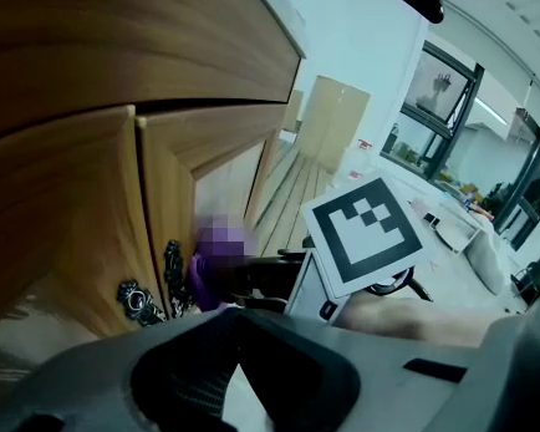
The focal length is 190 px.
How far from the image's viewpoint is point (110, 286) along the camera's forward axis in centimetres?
7.1

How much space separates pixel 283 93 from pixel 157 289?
0.271 metres

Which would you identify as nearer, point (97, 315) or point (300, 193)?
point (97, 315)

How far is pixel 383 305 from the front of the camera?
11.8cm

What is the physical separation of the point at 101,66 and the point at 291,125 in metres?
2.410

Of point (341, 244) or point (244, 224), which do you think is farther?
point (244, 224)

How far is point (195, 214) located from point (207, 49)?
0.384 feet

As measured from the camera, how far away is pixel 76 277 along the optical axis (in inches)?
1.98

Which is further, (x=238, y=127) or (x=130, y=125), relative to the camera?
(x=238, y=127)

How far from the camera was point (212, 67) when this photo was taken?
0.079 meters

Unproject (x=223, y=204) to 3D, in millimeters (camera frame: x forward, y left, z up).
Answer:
(207, 52, 13)

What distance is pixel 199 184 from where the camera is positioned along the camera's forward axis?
0.427ft

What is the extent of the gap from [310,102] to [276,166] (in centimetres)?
119.2

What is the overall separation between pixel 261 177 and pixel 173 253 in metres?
0.225

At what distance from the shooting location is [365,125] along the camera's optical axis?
200.3 cm

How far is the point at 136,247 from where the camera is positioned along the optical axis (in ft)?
0.270

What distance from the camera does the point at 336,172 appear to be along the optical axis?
1949mm

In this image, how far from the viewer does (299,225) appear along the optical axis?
106.7 cm

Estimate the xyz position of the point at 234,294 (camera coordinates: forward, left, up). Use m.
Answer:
(0.156, 0.030, -0.069)

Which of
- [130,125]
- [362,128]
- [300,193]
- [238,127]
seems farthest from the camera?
[362,128]

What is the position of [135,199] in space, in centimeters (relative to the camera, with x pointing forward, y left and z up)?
(7.1, 6.0, 0.7)

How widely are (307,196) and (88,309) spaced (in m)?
1.406

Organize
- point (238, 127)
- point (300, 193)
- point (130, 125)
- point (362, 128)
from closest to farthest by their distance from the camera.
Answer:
1. point (130, 125)
2. point (238, 127)
3. point (300, 193)
4. point (362, 128)
